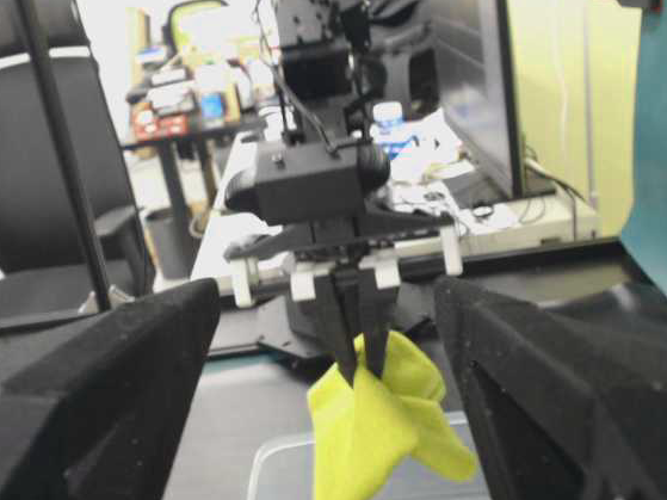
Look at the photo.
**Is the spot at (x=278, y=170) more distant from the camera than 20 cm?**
yes

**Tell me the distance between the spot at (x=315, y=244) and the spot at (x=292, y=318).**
about 32.0 cm

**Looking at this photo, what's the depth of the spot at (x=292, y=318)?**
about 78.8 cm

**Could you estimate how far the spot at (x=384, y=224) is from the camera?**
about 47.4 cm

